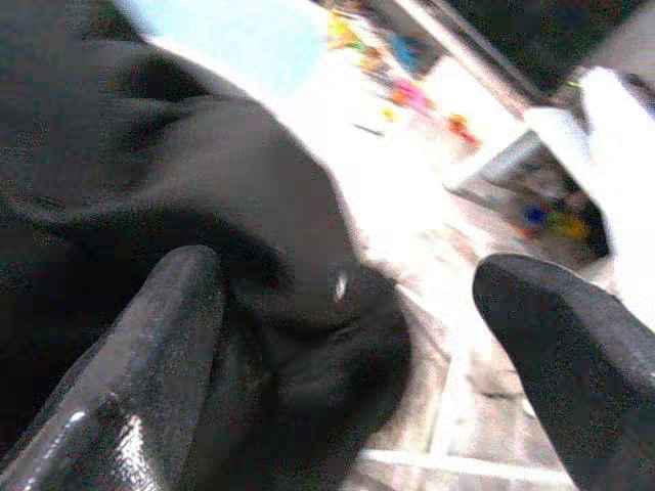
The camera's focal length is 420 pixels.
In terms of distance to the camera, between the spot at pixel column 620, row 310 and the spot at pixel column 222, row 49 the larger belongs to the spot at pixel column 222, row 49.
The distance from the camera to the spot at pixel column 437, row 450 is 0.961 m.
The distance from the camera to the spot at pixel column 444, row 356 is 1.153 m.
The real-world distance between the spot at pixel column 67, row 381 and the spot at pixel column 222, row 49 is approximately 0.429 m.
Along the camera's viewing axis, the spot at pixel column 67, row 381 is 0.059 m out.
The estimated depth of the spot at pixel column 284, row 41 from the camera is 0.434 m.
